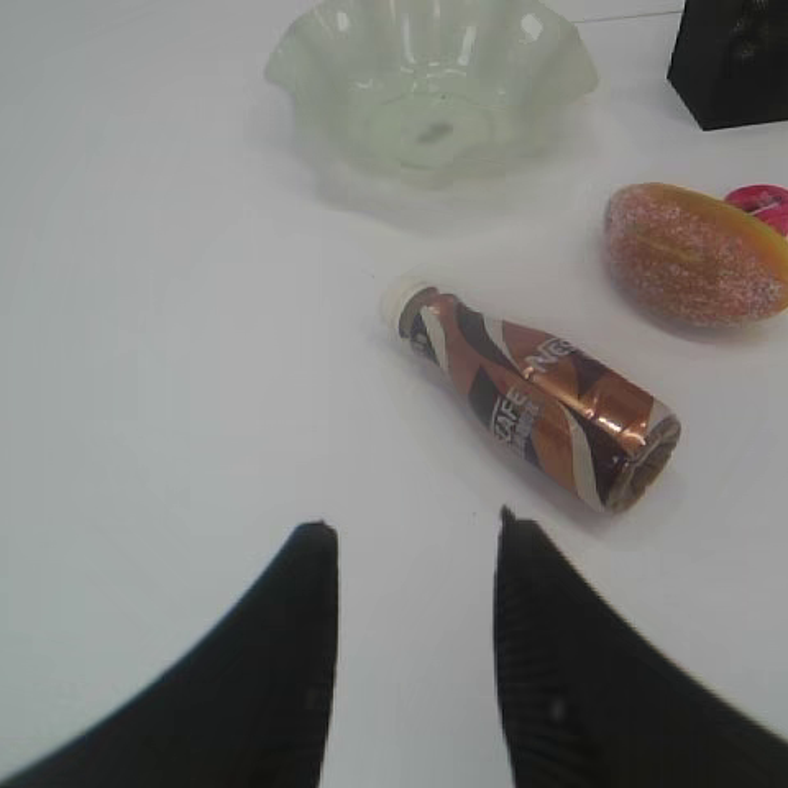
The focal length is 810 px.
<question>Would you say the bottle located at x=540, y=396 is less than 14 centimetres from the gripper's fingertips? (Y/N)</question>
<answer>N.</answer>
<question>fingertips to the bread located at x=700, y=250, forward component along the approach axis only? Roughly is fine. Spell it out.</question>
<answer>Thirty-one centimetres.</answer>
